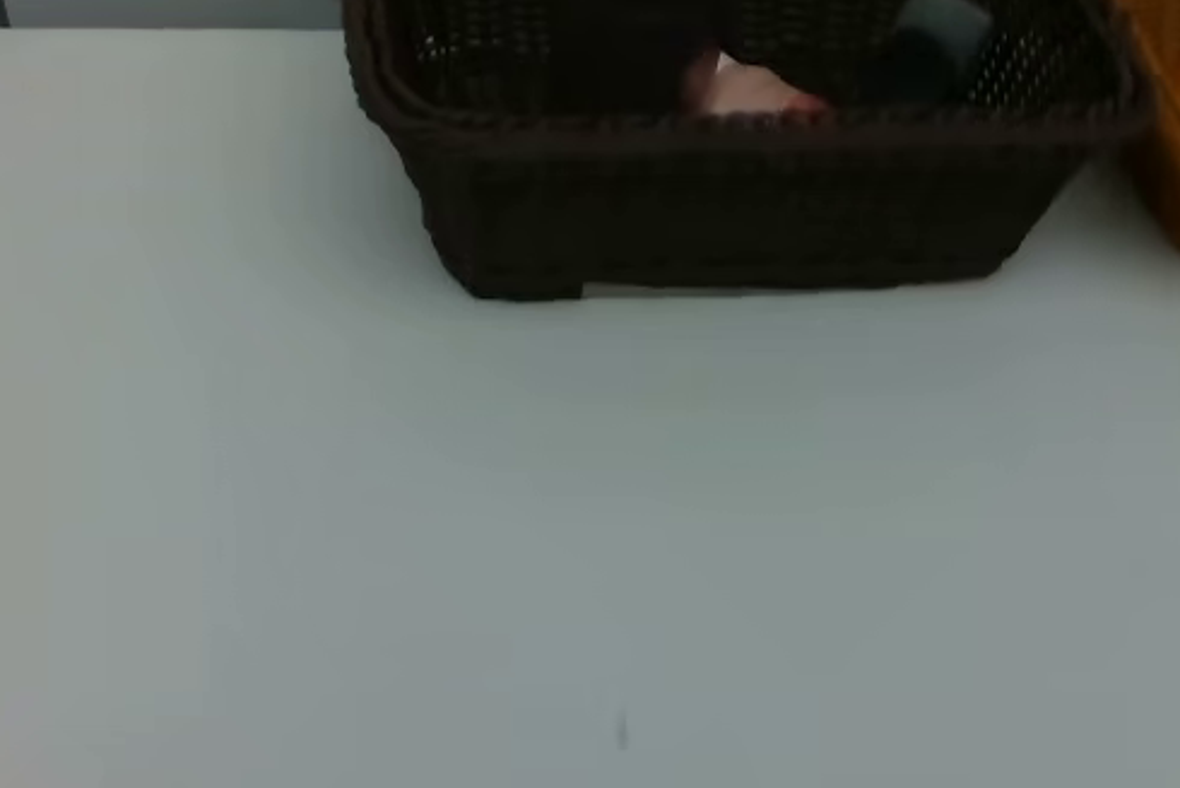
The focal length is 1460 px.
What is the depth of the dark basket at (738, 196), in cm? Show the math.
Actual span ≈ 29.0 cm
Opposite edges: (362, 110), (1147, 110)
Span in pixels = 1147 − 362 = 785 px
Depth = focal length × actual span / span in pixels = 1460 × 29.0 / 785 = 53.9 cm
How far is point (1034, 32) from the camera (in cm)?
62.0
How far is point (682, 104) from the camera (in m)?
0.637
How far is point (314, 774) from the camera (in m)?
0.449
